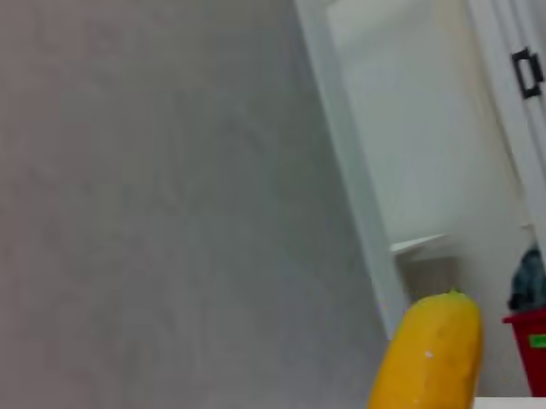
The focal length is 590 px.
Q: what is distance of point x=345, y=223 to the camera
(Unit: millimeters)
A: About 937 millimetres from the camera.
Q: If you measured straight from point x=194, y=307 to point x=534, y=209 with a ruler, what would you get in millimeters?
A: About 1426 millimetres apart.
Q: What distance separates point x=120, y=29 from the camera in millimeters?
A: It's roughly 674 millimetres from the lens.
